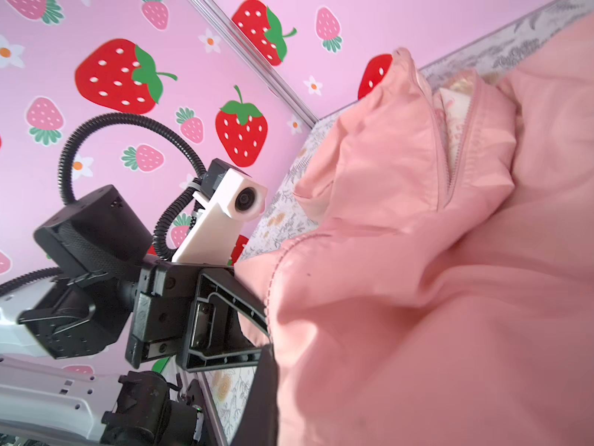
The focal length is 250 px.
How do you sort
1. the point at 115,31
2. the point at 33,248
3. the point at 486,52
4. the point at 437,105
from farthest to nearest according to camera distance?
the point at 115,31 → the point at 33,248 → the point at 486,52 → the point at 437,105

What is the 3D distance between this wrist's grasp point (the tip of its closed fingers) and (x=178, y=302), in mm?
103

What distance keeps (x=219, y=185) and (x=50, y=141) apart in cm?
61.6

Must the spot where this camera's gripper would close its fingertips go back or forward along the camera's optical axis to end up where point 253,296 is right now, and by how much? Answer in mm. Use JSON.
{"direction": "forward", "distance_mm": 73}

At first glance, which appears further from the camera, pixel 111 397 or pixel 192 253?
pixel 111 397

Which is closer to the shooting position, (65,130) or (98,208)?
(98,208)

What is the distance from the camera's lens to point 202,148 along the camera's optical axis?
696 millimetres

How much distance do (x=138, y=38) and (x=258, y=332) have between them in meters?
0.771

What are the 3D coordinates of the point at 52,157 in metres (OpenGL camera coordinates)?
(-0.556, 0.139, -0.524)

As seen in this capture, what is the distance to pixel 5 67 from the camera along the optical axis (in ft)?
1.561

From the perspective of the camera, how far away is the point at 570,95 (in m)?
0.199

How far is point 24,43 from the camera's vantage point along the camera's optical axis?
1.604ft

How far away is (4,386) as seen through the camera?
0.273 meters

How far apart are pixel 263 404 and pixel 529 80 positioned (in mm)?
311

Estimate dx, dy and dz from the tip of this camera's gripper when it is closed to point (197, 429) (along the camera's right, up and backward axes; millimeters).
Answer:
(-154, -263, -304)

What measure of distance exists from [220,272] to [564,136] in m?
0.271

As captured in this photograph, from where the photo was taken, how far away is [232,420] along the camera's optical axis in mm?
379

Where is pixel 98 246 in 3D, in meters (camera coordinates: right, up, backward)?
(-0.154, -0.017, -0.183)

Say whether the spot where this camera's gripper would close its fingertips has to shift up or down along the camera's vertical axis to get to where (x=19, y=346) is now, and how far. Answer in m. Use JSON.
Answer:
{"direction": "down", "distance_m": 0.048}

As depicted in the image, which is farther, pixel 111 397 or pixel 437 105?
pixel 111 397

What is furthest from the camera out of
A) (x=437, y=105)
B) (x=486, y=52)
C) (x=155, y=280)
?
(x=486, y=52)

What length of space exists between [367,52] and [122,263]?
25.02 inches

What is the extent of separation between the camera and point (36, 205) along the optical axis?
514 millimetres

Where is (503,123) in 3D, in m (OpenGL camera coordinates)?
(0.184, 0.084, -0.237)

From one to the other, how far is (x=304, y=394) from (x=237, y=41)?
86.0 centimetres

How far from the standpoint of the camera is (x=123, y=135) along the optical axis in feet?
1.947

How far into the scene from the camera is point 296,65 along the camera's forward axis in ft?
2.342
